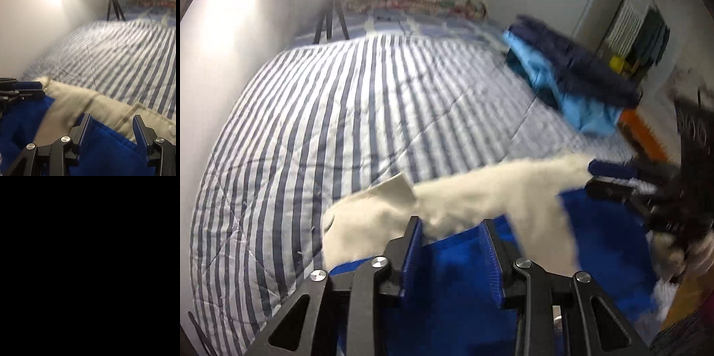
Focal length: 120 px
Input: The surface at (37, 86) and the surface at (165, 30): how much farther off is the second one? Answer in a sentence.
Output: From the camera, the surface at (165, 30) is more distant than the surface at (37, 86) by 13.6 cm.
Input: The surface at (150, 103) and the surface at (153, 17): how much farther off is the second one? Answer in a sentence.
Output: From the camera, the surface at (153, 17) is more distant than the surface at (150, 103) by 31.9 cm.
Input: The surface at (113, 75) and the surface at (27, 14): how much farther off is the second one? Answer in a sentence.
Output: From the camera, the surface at (27, 14) is more distant than the surface at (113, 75) by 15.8 cm.
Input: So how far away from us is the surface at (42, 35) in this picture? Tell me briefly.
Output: The depth at the surface at (42, 35) is 54.0 cm.
